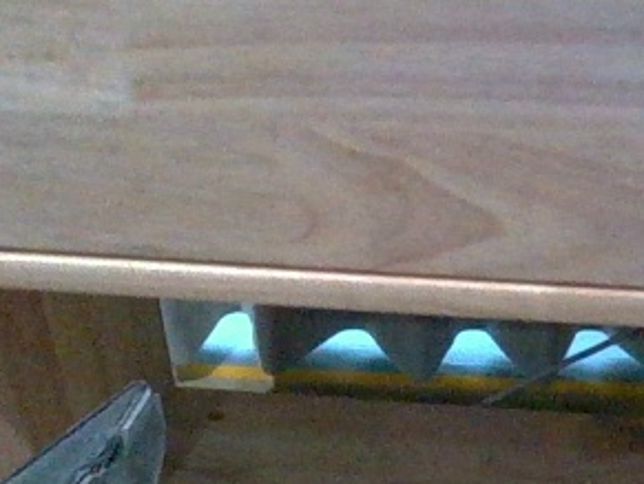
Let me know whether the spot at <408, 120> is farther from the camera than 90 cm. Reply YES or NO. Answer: NO
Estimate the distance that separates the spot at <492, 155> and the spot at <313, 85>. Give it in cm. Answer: 7.6 cm
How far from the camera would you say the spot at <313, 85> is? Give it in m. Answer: 0.348 m
